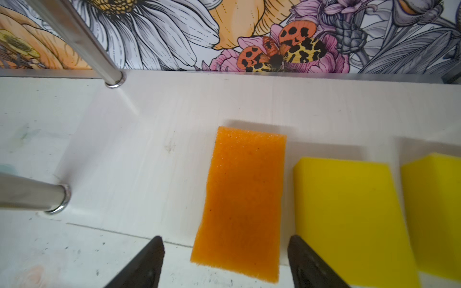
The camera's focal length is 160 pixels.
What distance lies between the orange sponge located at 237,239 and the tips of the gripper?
roughly 4.1 cm
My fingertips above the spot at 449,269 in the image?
yes
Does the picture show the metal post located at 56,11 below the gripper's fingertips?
no
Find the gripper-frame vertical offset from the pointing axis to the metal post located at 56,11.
up by 13.0 cm
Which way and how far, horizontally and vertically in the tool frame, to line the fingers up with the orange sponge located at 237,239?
right by 0.8 cm / down by 3.2 cm
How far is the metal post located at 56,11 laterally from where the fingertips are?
left by 16.3 cm
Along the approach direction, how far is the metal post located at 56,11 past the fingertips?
roughly 13.0 cm
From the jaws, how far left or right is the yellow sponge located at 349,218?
right by 9.6 cm
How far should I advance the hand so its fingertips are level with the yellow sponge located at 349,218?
roughly 2.9 cm
